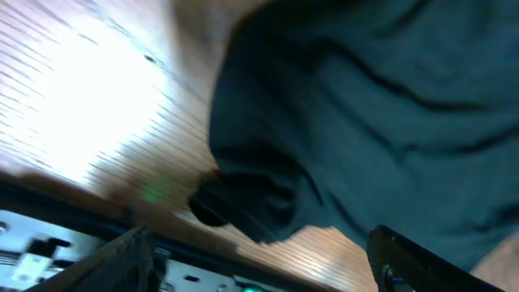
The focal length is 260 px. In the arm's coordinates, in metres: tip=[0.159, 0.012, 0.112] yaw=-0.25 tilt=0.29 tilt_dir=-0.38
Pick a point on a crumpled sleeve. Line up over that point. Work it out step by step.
Crumpled sleeve: pixel (242, 202)
Going straight down, the gripper lands at: (214, 115)
Gap right in the picture ≈ 0.013 m
Gap up in the picture ≈ -0.059 m
Picture right, in the arm's axes = (cos(yaw), sin(yaw)) = (cos(-0.25), sin(-0.25)) = (0.969, -0.247)
Picture up, in the arm's axes = (-sin(yaw), cos(yaw)) = (0.247, 0.969)
Move = gap right × picture right + gap up × picture up = 0.013 × (0.969, -0.247) + (-0.059) × (0.247, 0.969) = (-0.002, -0.060) m
Target = tip + move = (0.159, 0.012) + (-0.002, -0.060) = (0.157, -0.048) m
Length of the move = √((-0.002)² + (-0.060)²) = 0.060 m
Already lined up (within 0.02 m)? 0.060 ≥ 0.02, so no
